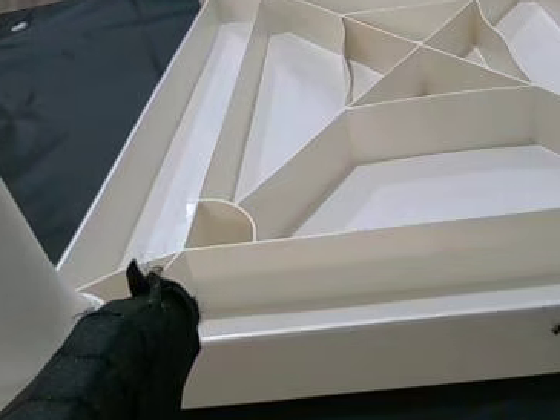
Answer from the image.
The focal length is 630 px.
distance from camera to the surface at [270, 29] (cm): 51
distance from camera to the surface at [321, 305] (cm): 20
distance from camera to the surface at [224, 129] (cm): 33
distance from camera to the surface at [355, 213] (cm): 27
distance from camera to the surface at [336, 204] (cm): 27
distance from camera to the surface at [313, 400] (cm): 20
